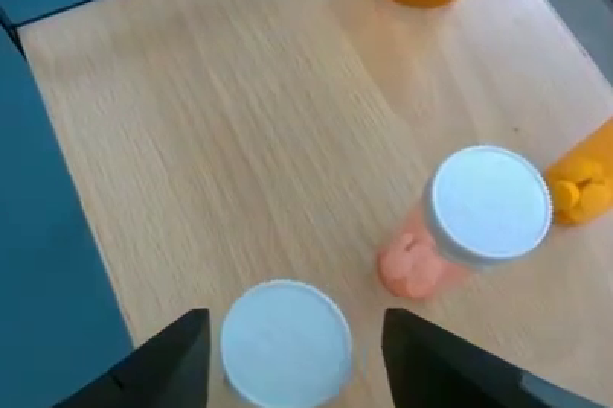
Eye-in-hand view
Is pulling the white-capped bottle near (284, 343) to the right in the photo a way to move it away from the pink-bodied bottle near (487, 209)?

no

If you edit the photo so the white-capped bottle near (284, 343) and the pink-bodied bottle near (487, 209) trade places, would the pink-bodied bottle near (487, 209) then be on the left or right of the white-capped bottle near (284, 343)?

left

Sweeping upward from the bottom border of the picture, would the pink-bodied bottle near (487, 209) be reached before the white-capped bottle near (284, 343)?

no

